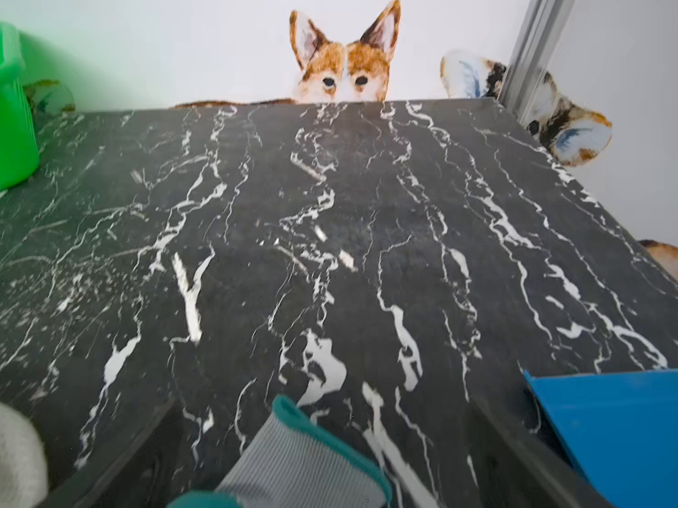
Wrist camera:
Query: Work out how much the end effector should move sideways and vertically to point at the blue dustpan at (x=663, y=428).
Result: Move 170 mm right and 63 mm down to align with the blue dustpan at (x=663, y=428).
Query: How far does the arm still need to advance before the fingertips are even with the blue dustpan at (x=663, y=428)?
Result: The blue dustpan at (x=663, y=428) is 38 mm ahead.
